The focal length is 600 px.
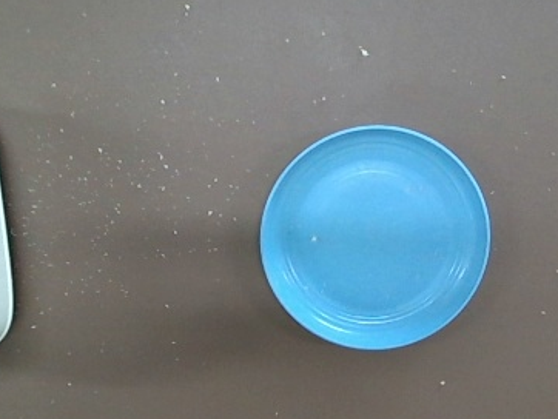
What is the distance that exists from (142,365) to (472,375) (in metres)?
0.311

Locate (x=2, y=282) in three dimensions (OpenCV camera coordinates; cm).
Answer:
(-24.0, 6.4, 52.5)

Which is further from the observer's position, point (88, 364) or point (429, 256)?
point (88, 364)

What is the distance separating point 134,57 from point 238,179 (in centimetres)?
13.6

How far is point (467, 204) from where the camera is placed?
0.510 meters

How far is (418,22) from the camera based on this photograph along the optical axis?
1.662 ft

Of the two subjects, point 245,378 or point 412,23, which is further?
point 245,378

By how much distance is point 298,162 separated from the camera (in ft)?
1.661

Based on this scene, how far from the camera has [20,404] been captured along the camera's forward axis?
1.884ft

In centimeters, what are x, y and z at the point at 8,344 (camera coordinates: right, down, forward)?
(-25.3, 12.7, 56.5)

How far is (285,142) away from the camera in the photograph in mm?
527

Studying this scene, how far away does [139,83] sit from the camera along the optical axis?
523mm

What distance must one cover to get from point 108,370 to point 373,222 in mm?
285

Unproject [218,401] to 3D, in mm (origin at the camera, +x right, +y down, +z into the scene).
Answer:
(-58, 183, 567)

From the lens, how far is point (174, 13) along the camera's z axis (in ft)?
1.684

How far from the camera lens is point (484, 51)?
508mm

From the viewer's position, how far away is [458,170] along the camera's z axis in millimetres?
502

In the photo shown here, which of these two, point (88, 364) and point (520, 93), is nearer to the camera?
point (520, 93)

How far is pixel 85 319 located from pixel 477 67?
0.419 metres

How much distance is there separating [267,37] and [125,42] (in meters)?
0.121

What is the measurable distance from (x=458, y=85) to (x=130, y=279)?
340 millimetres
